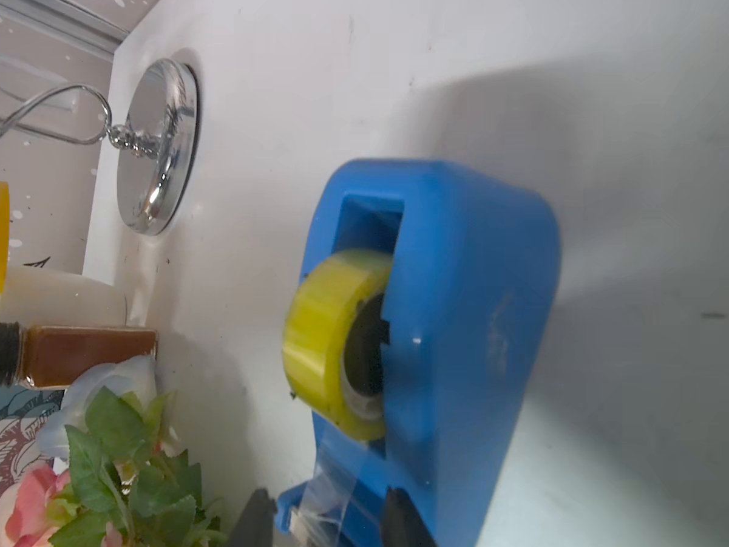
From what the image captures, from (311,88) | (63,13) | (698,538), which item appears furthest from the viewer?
(63,13)

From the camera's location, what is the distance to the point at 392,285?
0.327ft

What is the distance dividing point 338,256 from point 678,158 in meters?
0.09

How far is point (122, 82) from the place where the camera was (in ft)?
1.64

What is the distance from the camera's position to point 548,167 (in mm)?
128

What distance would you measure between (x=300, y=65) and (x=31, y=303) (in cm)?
29.2

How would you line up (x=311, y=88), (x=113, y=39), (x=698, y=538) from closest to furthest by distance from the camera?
1. (x=698, y=538)
2. (x=311, y=88)
3. (x=113, y=39)

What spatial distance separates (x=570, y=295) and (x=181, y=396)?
0.27 metres

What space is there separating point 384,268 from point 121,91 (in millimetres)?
566

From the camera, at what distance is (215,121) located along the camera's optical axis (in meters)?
0.29

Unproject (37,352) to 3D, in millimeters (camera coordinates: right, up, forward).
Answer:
(-230, -52, 266)

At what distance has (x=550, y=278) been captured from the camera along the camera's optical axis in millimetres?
120

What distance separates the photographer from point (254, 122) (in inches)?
9.99

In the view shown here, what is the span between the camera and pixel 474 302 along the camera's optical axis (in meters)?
0.10

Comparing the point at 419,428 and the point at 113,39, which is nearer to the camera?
the point at 419,428

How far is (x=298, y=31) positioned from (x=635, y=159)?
0.621 feet

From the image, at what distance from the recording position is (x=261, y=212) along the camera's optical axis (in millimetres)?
236

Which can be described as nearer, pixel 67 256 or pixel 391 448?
pixel 391 448

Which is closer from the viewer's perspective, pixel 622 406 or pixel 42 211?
pixel 622 406

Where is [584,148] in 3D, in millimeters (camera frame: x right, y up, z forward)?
(62, 33, 122)

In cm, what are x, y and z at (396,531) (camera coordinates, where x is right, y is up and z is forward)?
(0.6, -4.7, 8.1)

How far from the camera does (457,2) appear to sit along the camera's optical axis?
0.521 ft

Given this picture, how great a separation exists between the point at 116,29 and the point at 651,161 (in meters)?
0.70
